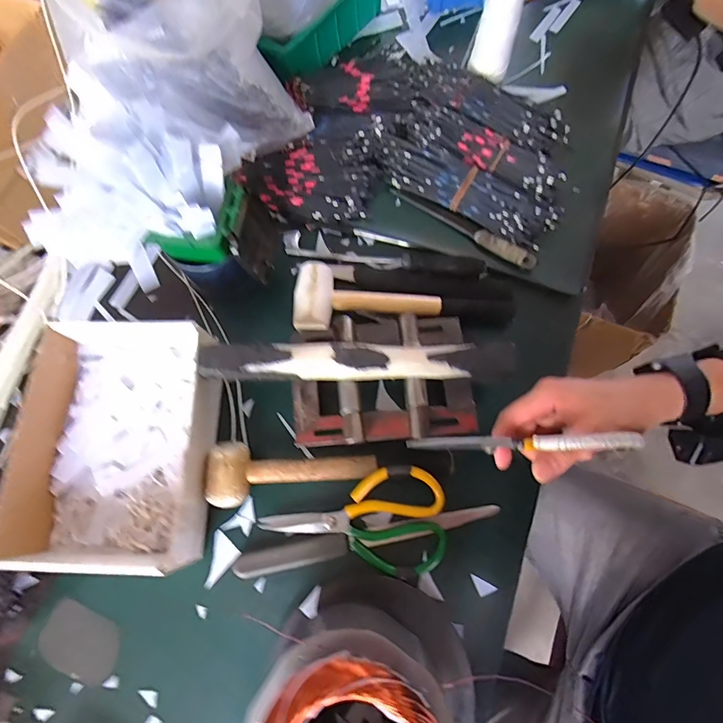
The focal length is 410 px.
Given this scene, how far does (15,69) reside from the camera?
47.9 centimetres

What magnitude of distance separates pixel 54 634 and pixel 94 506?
134 mm

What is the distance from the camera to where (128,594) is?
0.435 meters

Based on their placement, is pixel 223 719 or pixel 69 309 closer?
pixel 223 719

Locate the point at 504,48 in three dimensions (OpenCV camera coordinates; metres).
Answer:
(0.196, -0.430, 0.563)

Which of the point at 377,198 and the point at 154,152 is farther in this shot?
the point at 377,198

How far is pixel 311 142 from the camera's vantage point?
546 millimetres

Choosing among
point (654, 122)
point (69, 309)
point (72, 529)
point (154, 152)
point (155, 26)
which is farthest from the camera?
point (654, 122)

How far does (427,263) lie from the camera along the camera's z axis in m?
0.514

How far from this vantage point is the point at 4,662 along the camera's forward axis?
42.3cm

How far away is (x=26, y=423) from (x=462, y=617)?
1.595 feet

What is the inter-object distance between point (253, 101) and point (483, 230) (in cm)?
31.2

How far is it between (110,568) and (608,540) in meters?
0.563

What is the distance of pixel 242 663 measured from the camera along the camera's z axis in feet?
1.371

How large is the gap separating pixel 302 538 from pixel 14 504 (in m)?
0.284

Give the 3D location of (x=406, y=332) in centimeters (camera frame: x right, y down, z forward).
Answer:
(5.0, -3.3, 45.7)

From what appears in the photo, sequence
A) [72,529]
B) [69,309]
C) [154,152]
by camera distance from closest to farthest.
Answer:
[154,152]
[72,529]
[69,309]

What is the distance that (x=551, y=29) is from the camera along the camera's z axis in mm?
654

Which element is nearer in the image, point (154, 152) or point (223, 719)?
point (154, 152)

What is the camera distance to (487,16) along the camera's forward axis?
541mm

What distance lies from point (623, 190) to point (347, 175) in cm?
77.2

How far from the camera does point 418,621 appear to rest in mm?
412

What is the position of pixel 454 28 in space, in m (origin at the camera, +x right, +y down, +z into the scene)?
(0.149, -0.538, 0.661)
